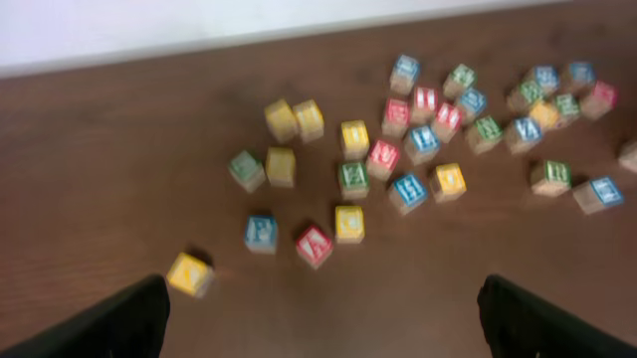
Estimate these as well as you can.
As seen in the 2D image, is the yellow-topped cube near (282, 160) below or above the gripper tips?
above

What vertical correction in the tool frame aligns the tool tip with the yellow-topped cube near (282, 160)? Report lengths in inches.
3 down

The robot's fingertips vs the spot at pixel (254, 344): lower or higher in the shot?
higher

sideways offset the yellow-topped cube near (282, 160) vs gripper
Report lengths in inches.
2 to the left

